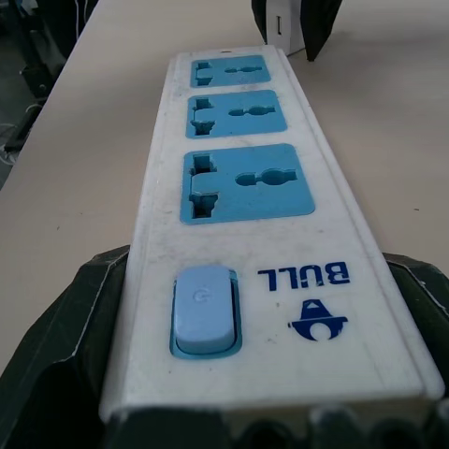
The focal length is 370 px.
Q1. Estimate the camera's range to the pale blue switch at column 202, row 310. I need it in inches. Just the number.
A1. 2.5

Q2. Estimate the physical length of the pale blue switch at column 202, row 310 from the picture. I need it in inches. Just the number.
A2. 0.6

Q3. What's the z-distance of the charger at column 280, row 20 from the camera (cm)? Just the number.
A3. 22.3

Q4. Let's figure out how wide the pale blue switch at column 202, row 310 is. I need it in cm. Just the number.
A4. 1.0

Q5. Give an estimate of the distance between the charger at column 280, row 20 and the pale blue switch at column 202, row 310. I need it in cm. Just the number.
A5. 21.4

